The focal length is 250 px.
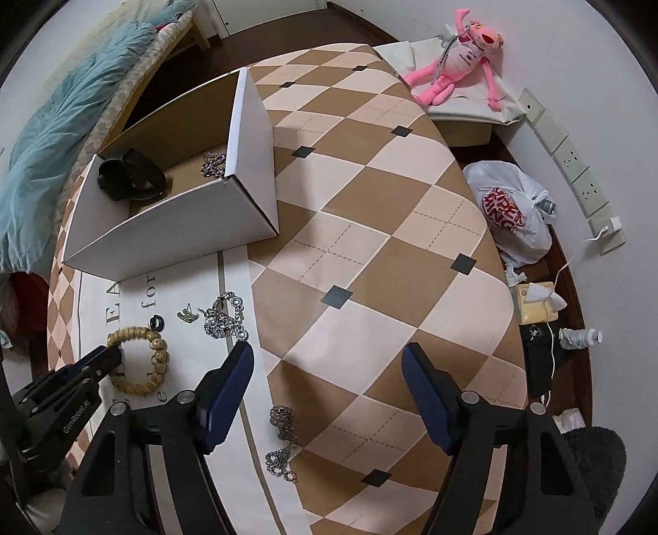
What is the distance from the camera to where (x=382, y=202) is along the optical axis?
0.161 m

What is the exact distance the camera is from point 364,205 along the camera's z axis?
163 millimetres

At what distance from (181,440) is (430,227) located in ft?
0.548

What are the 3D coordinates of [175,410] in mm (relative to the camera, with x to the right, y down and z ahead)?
(-49, 42, 63)

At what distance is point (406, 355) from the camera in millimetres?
106

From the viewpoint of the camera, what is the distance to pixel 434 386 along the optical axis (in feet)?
0.257

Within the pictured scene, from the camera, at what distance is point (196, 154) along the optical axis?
0.201 m

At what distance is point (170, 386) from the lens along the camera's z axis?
152 millimetres

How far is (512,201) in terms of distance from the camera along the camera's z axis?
1.293ft

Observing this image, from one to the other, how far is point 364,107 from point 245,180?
0.490 ft

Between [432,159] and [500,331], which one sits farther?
[432,159]

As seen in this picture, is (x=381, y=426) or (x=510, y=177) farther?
(x=510, y=177)

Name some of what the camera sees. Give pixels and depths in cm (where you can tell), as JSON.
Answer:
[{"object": "silver chain", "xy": [224, 319]}, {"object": "white plastic bag", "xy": [510, 214], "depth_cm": 40.4}, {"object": "gold earring", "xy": [187, 315], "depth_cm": 16.3}, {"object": "pink plush toy", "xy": [460, 54]}]

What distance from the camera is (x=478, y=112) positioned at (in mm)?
457

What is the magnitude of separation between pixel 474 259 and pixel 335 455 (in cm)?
15.0

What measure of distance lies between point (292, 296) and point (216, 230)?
0.204 feet

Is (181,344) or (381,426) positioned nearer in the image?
(381,426)

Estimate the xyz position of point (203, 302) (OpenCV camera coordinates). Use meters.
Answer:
(-0.087, 0.016, 0.163)
